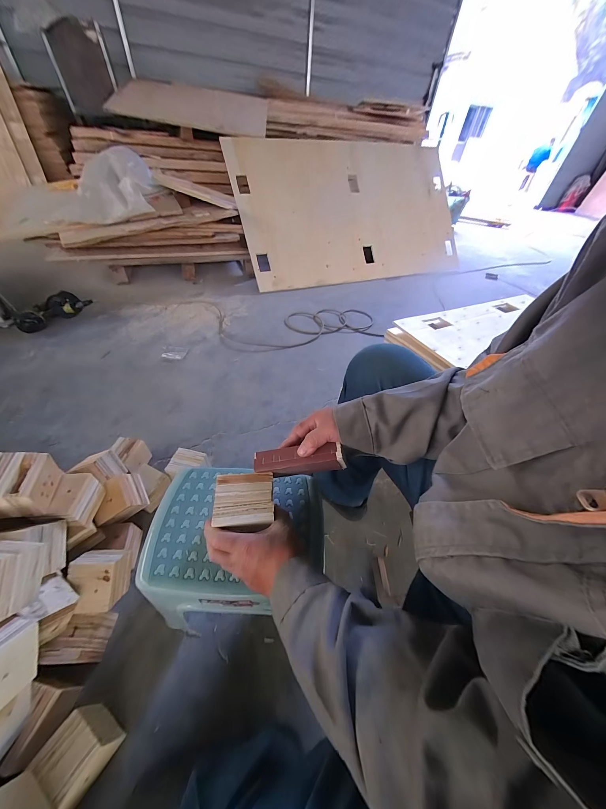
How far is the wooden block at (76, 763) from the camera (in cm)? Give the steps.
Edge pixels: (107, 709), (44, 795)
Physical span: about 18.4 cm
Span in pixels = sqrt((107 - 44)^2 + (795 - 709)^2) = 107 px
Focal length: about 260 px
Distance = focal length * physical span / span in pixels = 260 * 18.4 / 107 = 44.7 cm
